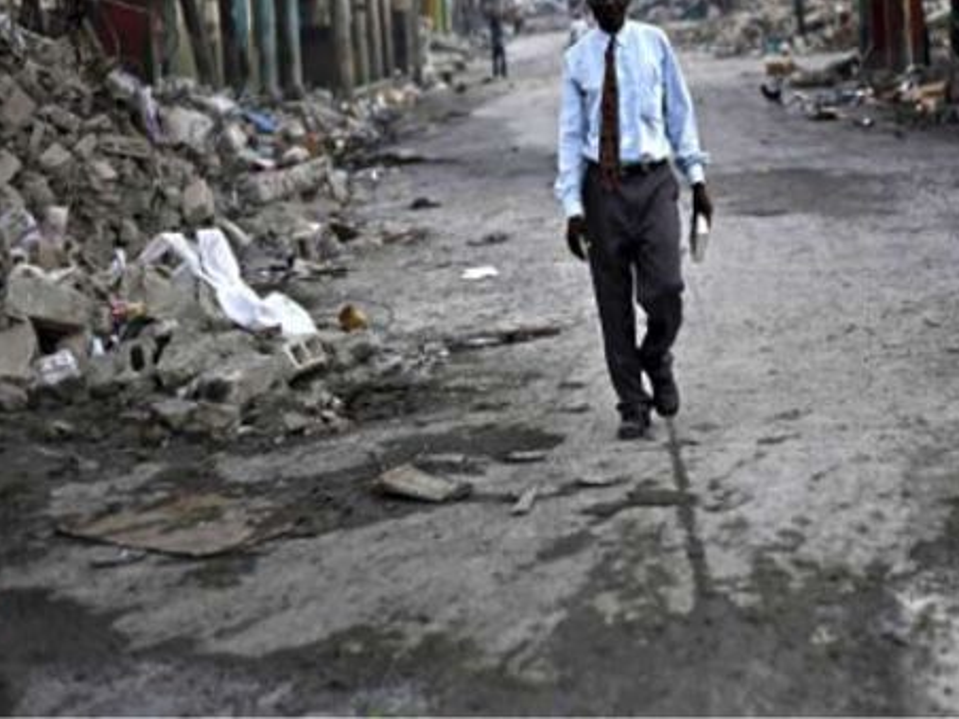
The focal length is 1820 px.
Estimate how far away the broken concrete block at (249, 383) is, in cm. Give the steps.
Opposite edges: (199, 398), (285, 360)
Physical size ≈ 38.6 cm
Apparent size = √((285 − 199)² + (398 − 360)²) = 94 px
Distance from the camera = focal length × physical size / apparent size = 1820 × 38.6 / 94 = 747.4 cm
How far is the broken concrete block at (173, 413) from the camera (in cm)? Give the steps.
Opposite edges: (149, 407), (198, 407)
Physical size ≈ 18.9 cm
Apparent size = 198 − 149 = 49 px
Distance from the camera = focal length × physical size / apparent size = 1820 × 18.9 / 49 = 702.0 cm
